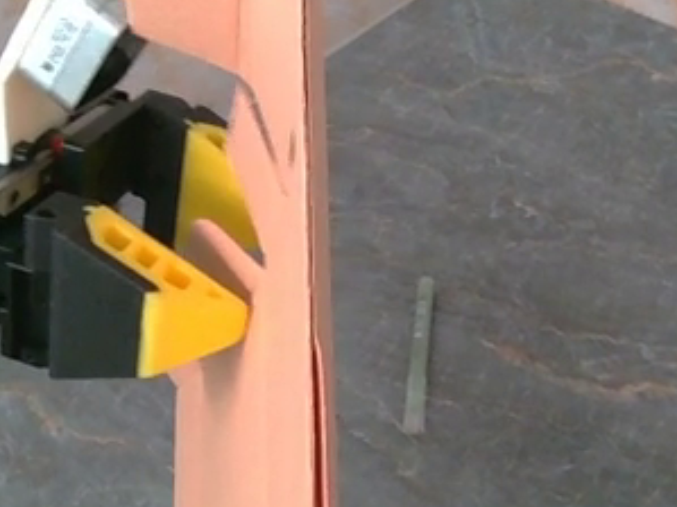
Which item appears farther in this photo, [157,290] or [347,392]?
[347,392]

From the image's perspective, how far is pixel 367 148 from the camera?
0.738 meters

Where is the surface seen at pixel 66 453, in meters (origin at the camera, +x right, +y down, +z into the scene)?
(-0.190, 0.140, 0.611)

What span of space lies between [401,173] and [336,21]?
0.287 meters

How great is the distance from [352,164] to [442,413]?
25.6 centimetres

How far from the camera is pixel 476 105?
2.419ft

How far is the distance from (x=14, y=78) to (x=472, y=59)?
0.543 m

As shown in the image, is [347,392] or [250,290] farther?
[347,392]

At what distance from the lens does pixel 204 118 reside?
37.1cm

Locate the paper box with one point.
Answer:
[272,82]

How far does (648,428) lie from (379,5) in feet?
1.931

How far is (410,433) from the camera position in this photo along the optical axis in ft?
1.788

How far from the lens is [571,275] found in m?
0.592

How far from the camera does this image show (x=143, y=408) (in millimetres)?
618

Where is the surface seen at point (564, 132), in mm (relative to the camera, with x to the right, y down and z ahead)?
(173, -93, 684)

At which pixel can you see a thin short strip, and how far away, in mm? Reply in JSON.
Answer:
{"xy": [415, 356], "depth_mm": 582}

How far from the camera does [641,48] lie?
2.378 ft

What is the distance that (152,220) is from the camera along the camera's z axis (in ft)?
1.240

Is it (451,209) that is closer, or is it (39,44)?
(39,44)
